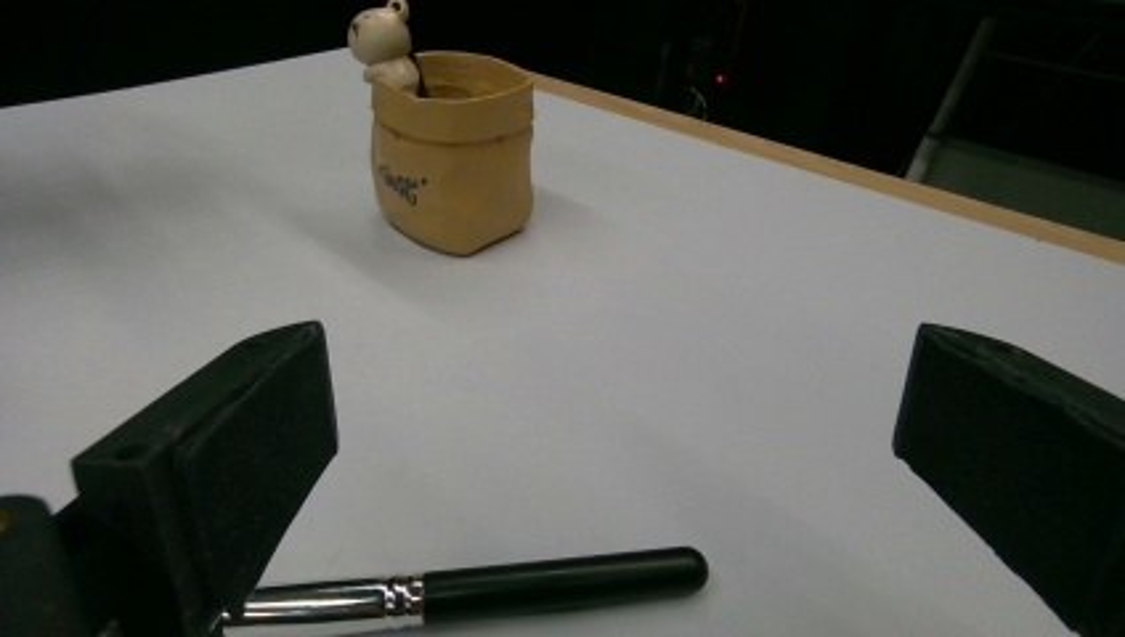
Is the tan cup at (452,139) at a larger or smaller distance from the camera than the black handle at (603,579)? Say farther or closer.
=> farther
Would you say the tan cup at (452,139) is narrower than 5 centimeters? Reply YES or NO.
=> NO
Which direction on screen, down or up, brings the tan cup at (452,139) to the black handle at (603,579)?
=> down
